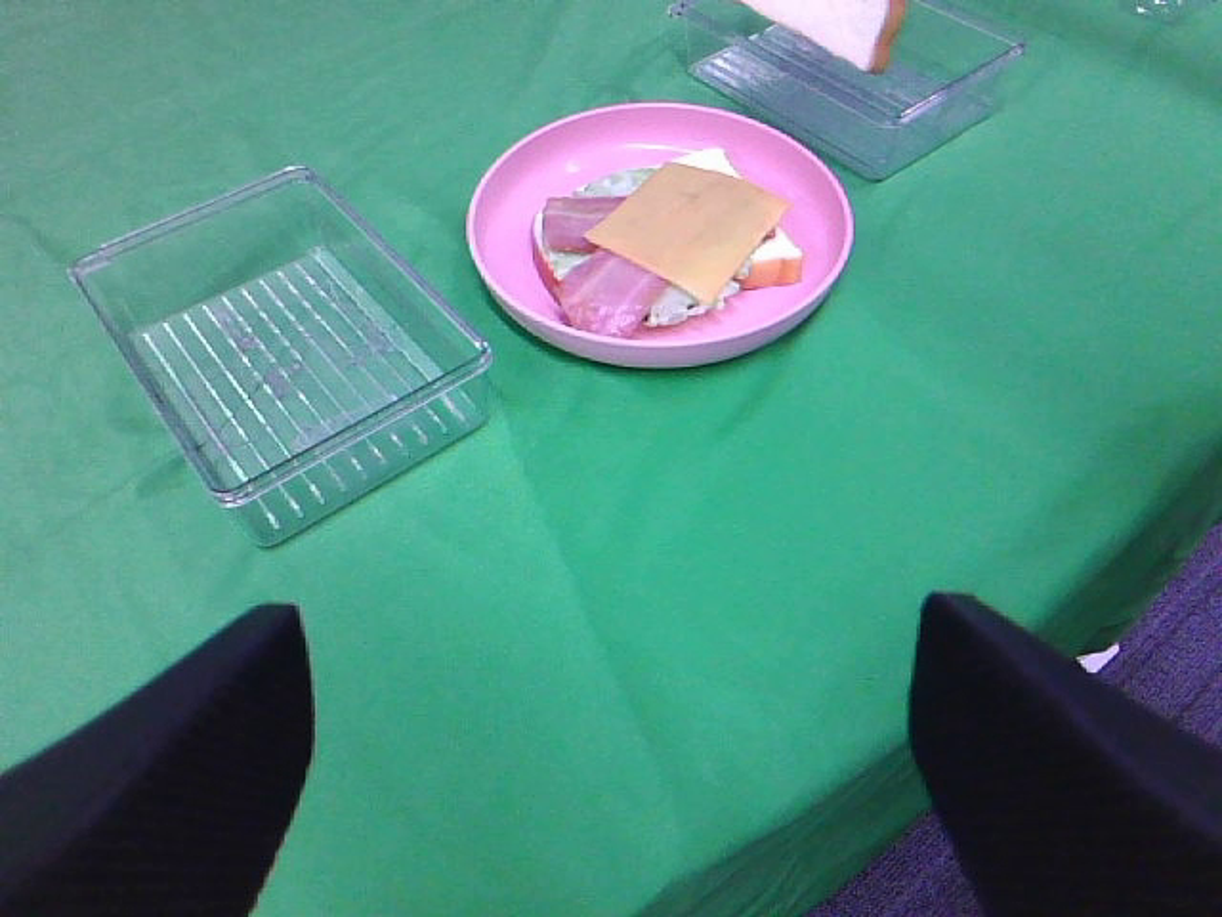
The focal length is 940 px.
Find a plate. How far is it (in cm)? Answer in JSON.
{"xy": [566, 153], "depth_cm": 57.5}
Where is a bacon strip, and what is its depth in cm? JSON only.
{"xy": [569, 218], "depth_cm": 51.6}
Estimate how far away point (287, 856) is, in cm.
33.8
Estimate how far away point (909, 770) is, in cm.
38.4
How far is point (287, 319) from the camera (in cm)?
51.4
